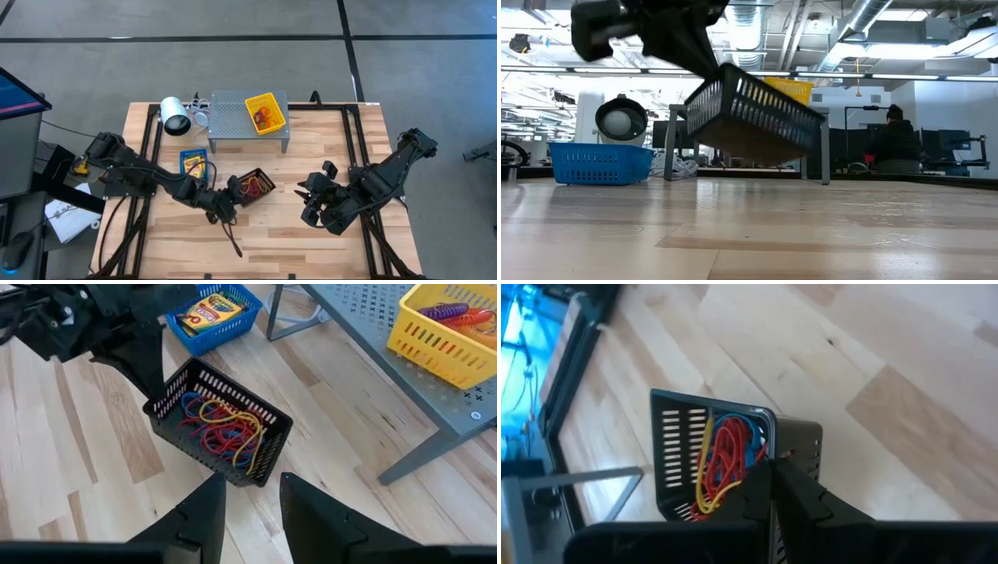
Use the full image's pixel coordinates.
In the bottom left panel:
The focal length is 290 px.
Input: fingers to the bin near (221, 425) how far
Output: ~11.3 inches
